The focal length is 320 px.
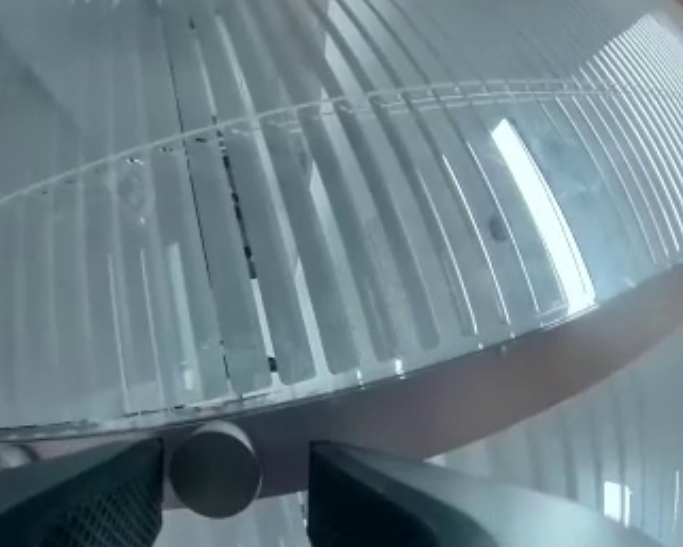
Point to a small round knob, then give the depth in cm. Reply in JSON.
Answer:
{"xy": [213, 471], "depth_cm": 8.4}

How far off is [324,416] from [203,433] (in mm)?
43

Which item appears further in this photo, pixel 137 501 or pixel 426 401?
pixel 426 401

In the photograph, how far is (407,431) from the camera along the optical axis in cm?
11.8

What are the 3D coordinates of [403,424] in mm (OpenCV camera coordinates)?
(25, 55, 116)

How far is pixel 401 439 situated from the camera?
0.390 feet

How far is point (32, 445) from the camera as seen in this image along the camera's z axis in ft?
0.277

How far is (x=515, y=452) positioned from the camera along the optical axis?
128mm

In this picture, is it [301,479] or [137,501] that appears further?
[301,479]

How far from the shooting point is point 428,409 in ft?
0.391

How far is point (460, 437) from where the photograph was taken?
12.0 centimetres

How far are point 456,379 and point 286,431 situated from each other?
6.7 centimetres

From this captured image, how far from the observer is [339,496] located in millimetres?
75

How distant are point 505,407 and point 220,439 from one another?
0.365ft

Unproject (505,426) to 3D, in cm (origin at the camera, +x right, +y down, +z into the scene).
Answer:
(6.9, 6.0, 12.5)

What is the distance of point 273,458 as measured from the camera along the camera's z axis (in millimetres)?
101

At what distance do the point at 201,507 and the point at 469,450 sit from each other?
0.104 m
